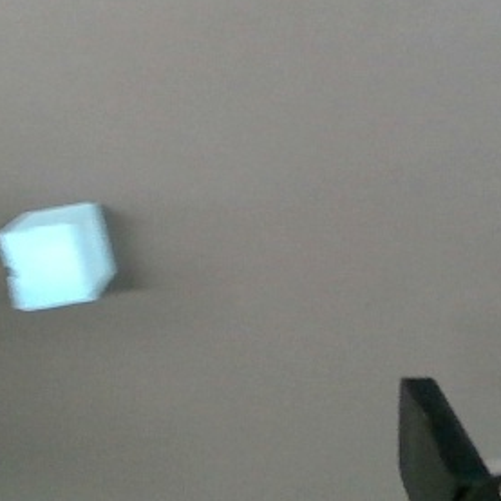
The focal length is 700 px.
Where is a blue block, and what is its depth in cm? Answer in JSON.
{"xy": [55, 252], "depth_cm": 51.8}
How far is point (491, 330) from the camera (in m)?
0.575
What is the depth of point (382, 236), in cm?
56.3
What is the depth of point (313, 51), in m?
0.534
